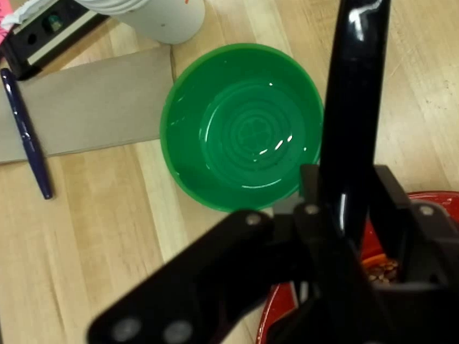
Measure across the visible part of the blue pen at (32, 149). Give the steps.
True size: about 13.6 cm
Opposite edges: (6, 68), (49, 198)
Size in the image = sqrt((49 - 6)^2 + (198 - 68)^2) = 137 px
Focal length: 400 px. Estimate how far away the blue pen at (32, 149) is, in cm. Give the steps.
Distance = focal length * true size / size in the image = 400 * 13.6 / 137 = 39.7 cm
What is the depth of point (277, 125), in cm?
31.5
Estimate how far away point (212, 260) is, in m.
0.099
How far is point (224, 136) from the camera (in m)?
0.323
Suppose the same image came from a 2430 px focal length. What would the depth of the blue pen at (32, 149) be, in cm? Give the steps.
Distance = focal length * true size / size in the image = 2430 * 13.6 / 137 = 241.2 cm
